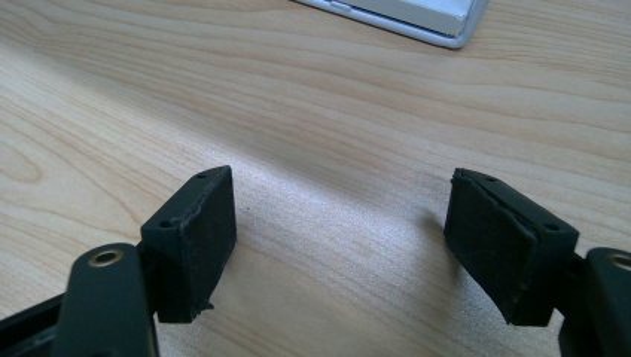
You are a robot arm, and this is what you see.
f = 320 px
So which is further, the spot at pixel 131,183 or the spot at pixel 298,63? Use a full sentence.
Comparing how far the spot at pixel 131,183 and the spot at pixel 298,63 are from the camera, the farther is the spot at pixel 298,63.
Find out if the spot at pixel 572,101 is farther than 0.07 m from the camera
Yes.
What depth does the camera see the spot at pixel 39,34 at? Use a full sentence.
The depth of the spot at pixel 39,34 is 0.150 m.
